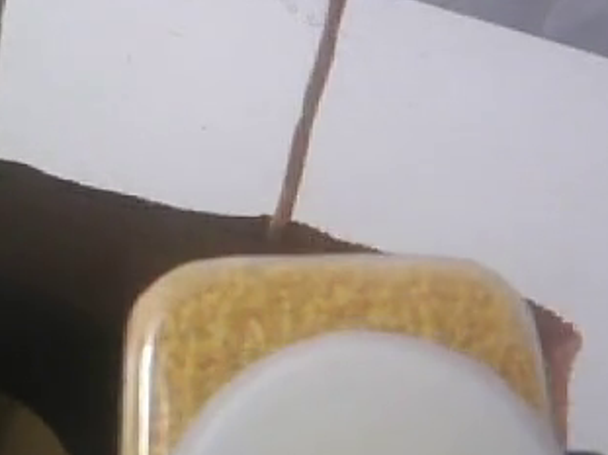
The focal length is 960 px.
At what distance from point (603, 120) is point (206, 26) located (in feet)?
0.79

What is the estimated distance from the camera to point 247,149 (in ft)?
1.76

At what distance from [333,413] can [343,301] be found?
0.02 meters

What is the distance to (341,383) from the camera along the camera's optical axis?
9.5cm

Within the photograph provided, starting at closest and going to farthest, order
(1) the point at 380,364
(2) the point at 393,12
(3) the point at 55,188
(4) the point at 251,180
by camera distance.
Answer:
(1) the point at 380,364 → (3) the point at 55,188 → (4) the point at 251,180 → (2) the point at 393,12

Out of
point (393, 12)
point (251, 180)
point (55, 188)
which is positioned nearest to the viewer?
point (55, 188)

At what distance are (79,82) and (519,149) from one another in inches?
9.91

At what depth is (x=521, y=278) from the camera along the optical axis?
1.702 ft

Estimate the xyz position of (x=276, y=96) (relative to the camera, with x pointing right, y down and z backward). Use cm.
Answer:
(-1.6, -7.5, -55.6)

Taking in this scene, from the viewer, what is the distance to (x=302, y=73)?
1.857 feet

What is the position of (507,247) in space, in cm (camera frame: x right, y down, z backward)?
(11.1, 1.1, -52.6)

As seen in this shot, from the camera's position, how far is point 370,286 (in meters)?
0.12

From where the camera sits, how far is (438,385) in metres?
0.10

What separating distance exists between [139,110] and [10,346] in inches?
8.78

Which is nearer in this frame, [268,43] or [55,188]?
[55,188]

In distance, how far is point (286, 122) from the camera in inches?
21.63

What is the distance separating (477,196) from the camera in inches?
21.21

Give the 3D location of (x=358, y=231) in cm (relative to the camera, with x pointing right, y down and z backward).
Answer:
(3.0, 0.2, -52.1)

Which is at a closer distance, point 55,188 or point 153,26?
point 55,188

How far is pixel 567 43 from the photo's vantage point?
27.23 inches

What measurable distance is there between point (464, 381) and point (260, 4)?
513mm

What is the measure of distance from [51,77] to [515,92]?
26.7 centimetres

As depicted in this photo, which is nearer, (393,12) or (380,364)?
(380,364)
